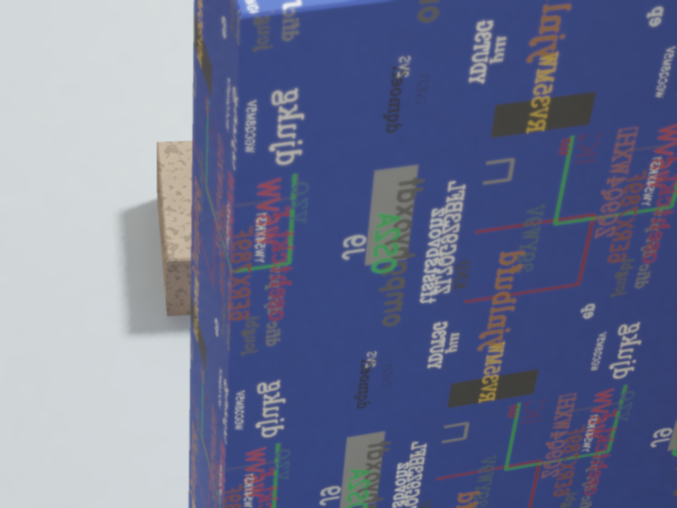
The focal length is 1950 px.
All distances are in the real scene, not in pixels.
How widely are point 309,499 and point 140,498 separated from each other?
0.418 feet

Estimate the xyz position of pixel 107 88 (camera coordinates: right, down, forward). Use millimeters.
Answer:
(-104, -75, 880)

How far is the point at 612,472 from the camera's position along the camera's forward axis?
64.8 centimetres

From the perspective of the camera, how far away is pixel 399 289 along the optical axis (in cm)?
55.3

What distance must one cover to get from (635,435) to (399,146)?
17.2 centimetres

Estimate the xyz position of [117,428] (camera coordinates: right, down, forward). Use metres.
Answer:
(-0.084, 0.067, 0.746)

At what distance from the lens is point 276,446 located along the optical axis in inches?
23.25

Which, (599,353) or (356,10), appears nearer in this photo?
(356,10)

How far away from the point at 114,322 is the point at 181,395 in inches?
1.84

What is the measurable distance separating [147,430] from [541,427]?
18.7cm

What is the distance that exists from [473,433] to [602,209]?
0.097 meters

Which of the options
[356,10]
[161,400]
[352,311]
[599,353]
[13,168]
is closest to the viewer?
[356,10]

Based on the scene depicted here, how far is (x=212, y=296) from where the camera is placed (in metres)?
0.568

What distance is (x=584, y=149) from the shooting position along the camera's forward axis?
531 mm

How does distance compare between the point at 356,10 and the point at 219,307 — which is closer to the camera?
the point at 356,10

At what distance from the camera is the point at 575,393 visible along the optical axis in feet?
2.003

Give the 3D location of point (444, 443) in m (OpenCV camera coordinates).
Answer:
(0.033, 0.059, 0.612)

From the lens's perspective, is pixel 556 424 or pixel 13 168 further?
pixel 13 168

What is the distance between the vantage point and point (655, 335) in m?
0.600

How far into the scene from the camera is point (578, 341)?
23.31 inches

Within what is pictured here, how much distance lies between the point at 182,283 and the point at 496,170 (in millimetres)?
269

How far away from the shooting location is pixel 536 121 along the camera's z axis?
518 mm

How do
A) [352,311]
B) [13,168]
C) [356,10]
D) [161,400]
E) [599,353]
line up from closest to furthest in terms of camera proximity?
1. [356,10]
2. [352,311]
3. [599,353]
4. [161,400]
5. [13,168]
